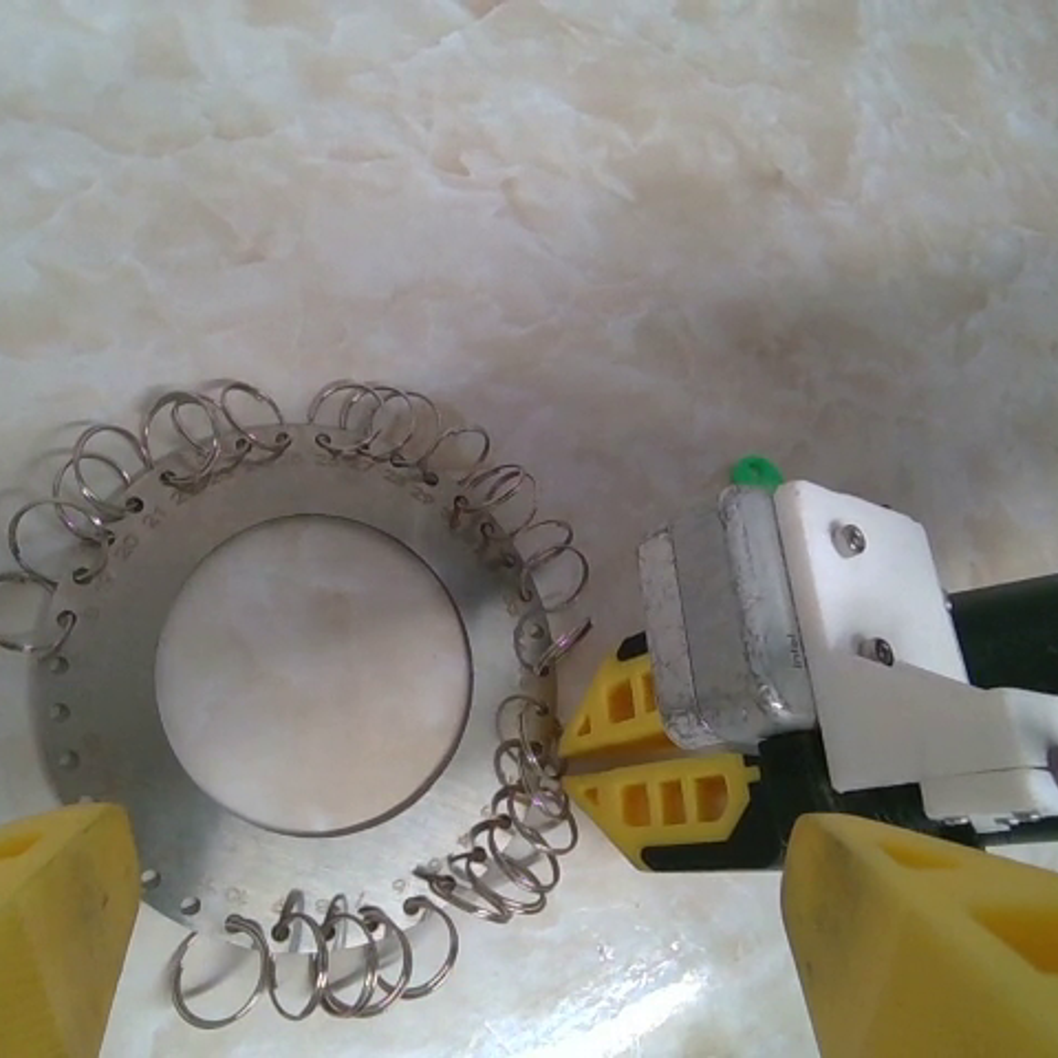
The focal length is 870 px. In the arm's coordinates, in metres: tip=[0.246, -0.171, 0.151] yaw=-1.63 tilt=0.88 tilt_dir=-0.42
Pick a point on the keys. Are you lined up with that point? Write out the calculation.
Keys: at (752, 468)
Going straight down, the gripper lands at: (240, 851)
Error right in the image ≈ 0.169 m
Error up in the image ≈ 0.130 m
Image right, in the arm's axes = (cos(yaw), sin(yaw)) = (cos(-1.63), sin(-1.63)) = (-0.059, -0.998)
Image up, in the arm's axes = (-sin(yaw), cos(yaw)) = (0.998, -0.059)
Move = error right * image right + error up * image up = 0.169 * (-0.059, -0.998) + 0.130 * (0.998, -0.059) = (0.120, -0.176) m
Goal = tip + move = (0.246, -0.171) + (0.120, -0.176) = (0.366, -0.347) m
Length of the move = sqrt(0.120^2 + (-0.176)^2) = 0.213 m
Lined up (within 0.02 m)? 0.213 >= 0.02, so no
